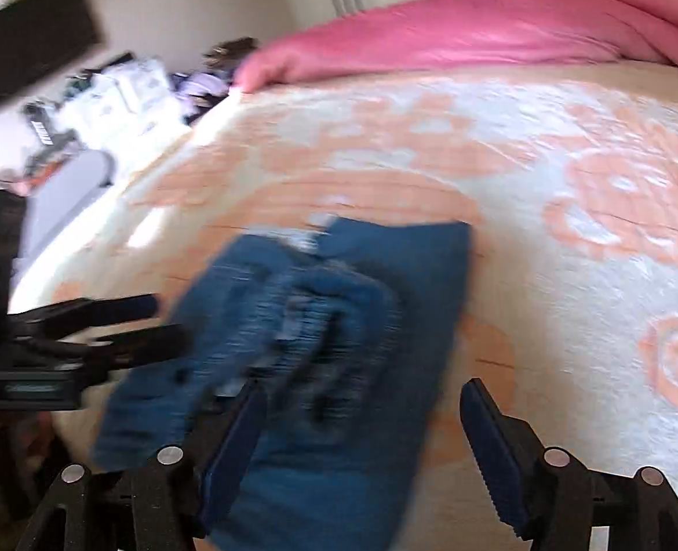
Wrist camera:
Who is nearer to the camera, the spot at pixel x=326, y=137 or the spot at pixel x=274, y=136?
the spot at pixel x=326, y=137

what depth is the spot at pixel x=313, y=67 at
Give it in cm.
about 83.8 centimetres

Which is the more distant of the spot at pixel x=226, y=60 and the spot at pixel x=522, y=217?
the spot at pixel x=226, y=60

